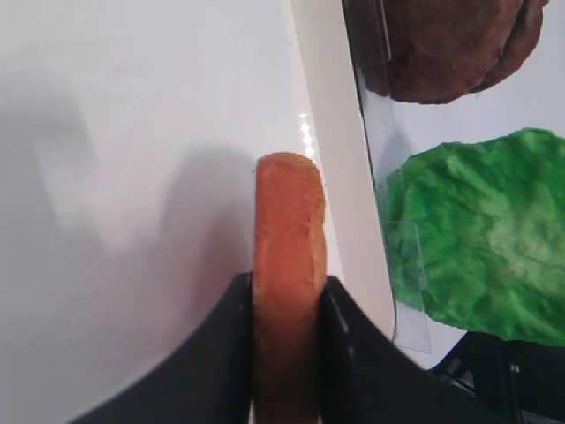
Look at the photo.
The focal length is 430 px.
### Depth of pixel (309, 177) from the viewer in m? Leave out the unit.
0.11

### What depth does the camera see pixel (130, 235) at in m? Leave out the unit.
0.15

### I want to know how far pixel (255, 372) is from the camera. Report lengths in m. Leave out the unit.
0.09

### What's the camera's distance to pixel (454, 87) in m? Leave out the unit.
0.19

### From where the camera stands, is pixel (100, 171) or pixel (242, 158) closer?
pixel (100, 171)

